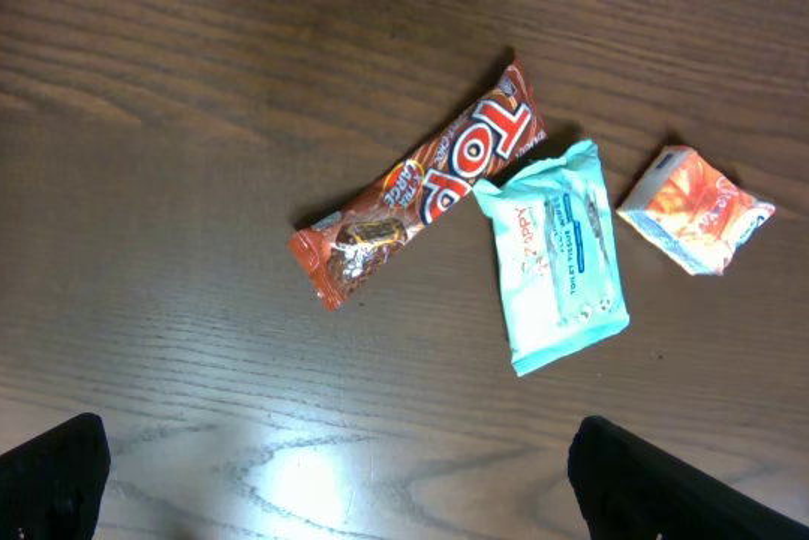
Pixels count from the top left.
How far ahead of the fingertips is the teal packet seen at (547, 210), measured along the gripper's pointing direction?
That'd be 19.5 cm.
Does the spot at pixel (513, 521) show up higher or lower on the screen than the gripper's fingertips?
In the shot, the spot at pixel (513, 521) appears lower than the gripper's fingertips.
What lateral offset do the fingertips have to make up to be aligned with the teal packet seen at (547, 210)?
Best guess: 12.1 cm to the right.
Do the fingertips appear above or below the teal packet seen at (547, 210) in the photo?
In the photo, the fingertips are below the teal packet seen at (547, 210).
